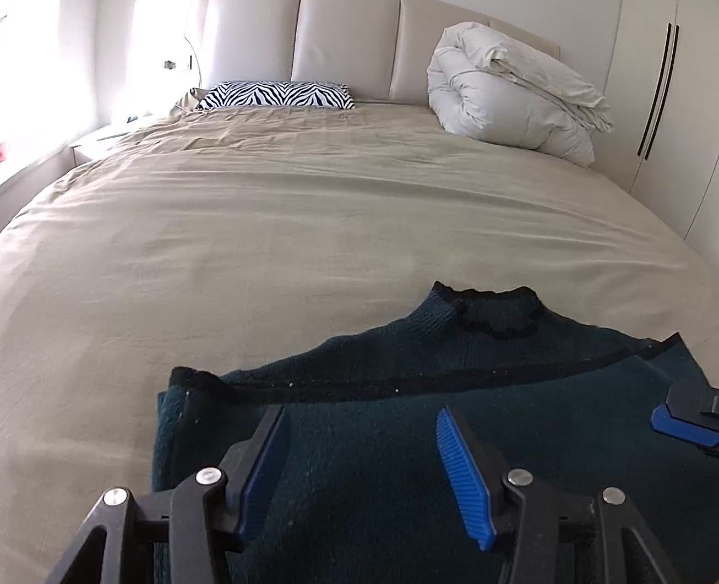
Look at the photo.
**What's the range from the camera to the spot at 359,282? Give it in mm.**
293

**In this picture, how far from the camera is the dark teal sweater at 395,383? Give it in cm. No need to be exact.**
19

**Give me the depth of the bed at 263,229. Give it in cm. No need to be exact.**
35

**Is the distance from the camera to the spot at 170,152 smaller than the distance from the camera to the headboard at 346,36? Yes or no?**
yes

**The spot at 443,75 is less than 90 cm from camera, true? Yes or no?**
no

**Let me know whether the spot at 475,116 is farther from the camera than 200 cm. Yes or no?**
no

